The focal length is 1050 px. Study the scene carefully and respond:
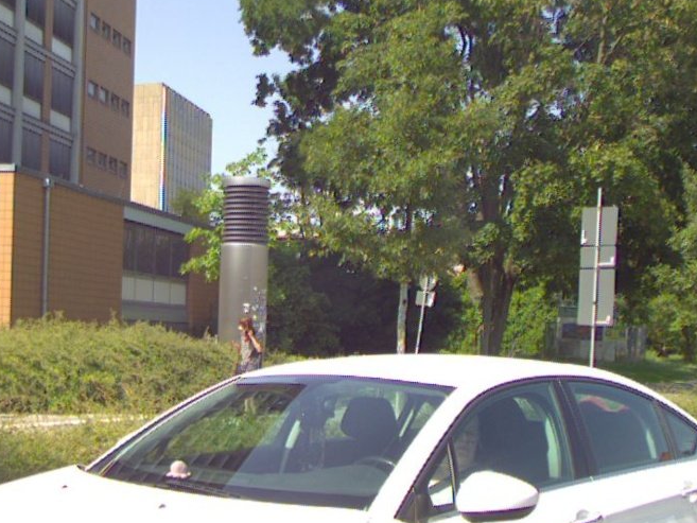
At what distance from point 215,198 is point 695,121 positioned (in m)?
16.3

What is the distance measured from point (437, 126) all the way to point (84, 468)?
1020 cm

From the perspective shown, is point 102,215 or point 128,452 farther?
point 102,215

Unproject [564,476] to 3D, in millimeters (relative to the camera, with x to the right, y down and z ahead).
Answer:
(814, 804, 4248)

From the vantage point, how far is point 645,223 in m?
36.6

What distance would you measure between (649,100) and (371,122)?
2093cm

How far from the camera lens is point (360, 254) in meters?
14.1

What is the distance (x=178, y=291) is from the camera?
35.4m

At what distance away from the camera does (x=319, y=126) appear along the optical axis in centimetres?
1359

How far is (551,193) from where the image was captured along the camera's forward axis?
3100 cm

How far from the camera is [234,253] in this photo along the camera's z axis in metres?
20.2

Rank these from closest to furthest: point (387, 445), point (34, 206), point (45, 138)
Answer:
point (387, 445) < point (34, 206) < point (45, 138)

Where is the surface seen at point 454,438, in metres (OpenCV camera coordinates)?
(0.35, 0.59, 3.73)

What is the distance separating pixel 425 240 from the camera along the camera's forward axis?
562 inches

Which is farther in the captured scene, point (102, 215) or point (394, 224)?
point (102, 215)

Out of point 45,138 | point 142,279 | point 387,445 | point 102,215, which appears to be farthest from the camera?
point 45,138

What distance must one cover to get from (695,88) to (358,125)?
22139 mm

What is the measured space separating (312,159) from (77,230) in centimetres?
1536

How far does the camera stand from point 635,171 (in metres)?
30.2

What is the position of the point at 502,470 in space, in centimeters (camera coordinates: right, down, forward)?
(58, 79, 423)

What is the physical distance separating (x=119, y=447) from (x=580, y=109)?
30.4 m

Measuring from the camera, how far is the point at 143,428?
14.6ft

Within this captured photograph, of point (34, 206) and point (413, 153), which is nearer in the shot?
point (413, 153)
